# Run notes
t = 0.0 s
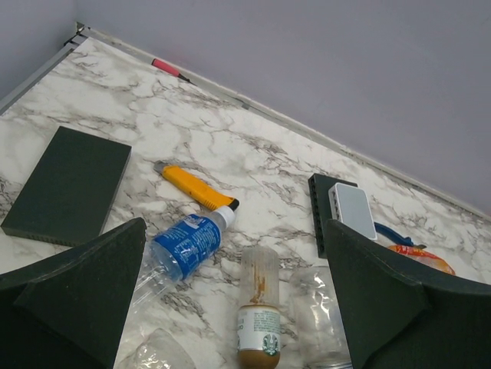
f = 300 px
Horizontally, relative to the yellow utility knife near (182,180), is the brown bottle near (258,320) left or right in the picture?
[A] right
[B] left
A

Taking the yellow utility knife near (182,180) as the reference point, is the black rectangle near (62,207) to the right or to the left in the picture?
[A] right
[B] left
B

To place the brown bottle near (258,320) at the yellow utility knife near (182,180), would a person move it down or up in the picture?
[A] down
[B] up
B

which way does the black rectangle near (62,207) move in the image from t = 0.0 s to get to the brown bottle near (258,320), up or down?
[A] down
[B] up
A

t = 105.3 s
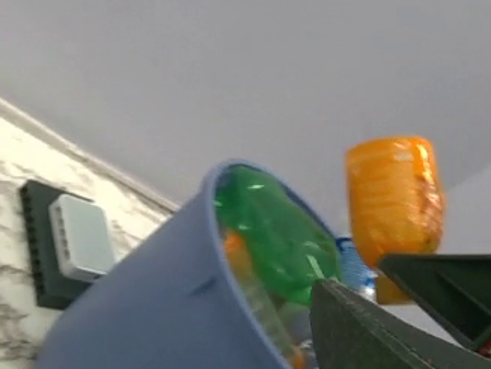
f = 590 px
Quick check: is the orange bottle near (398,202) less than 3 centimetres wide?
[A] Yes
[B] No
B

